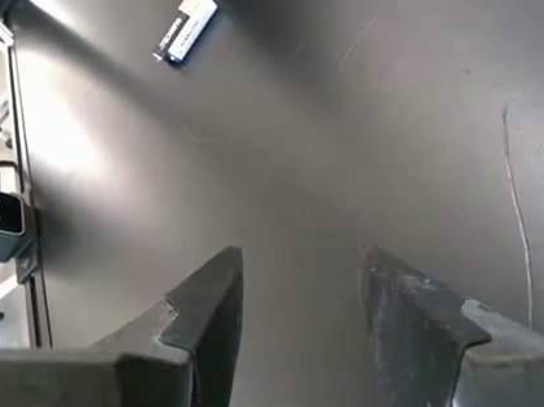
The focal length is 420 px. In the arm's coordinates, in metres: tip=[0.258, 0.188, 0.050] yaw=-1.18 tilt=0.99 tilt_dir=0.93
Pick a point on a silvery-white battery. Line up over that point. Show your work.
Silvery-white battery: at (197, 9)
Spot straight below the gripper: (376, 297)
Gap right in the image ≈ -0.086 m
Gap up in the image ≈ 0.186 m
Image right, in the arm's axes = (cos(yaw), sin(yaw)) = (cos(-1.18), sin(-1.18)) = (0.381, -0.925)
Image up, in the arm's axes = (-sin(yaw), cos(yaw)) = (0.925, 0.381)
Move = gap right × image right + gap up × image up = -0.086 × (0.381, -0.925) + 0.186 × (0.925, 0.381) = (0.139, 0.150) m
New position = tip + move = (0.258, 0.188) + (0.139, 0.150) = (0.397, 0.338) m
Distance to move = √(0.139² + 0.150²) = 0.205 m
Already lined up (within 0.02 m)? 0.205 ≥ 0.02, so no
